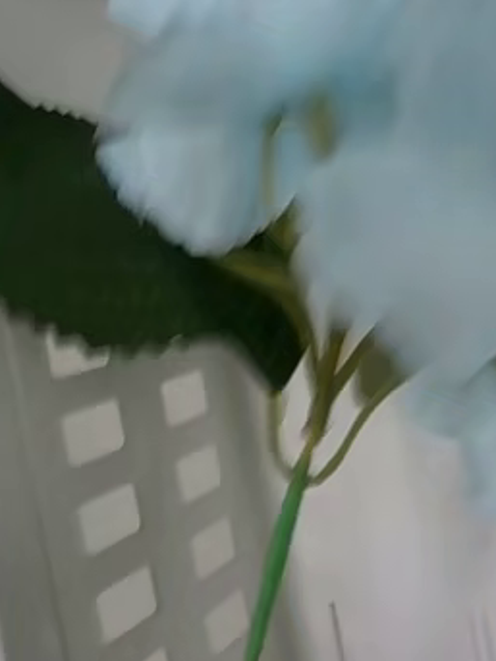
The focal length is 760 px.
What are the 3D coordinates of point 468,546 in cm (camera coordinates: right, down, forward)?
(6.7, 6.5, 23.5)

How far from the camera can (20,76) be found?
21.2cm

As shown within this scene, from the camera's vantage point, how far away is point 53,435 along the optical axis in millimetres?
210

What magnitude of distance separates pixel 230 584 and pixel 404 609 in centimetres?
5.7

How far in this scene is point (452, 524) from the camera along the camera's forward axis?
9.30 inches

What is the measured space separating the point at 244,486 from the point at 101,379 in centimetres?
7.1

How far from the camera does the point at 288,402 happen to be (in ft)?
0.854

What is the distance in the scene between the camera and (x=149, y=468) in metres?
0.236

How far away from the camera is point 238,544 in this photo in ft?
0.864

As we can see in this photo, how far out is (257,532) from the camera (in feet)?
0.882

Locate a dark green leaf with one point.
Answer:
[80, 246]

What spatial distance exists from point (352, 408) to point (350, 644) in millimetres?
82

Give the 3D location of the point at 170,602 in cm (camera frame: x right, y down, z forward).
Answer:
(-2.4, 8.2, 23.8)

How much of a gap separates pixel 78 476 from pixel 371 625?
11.2cm

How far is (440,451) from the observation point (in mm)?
234
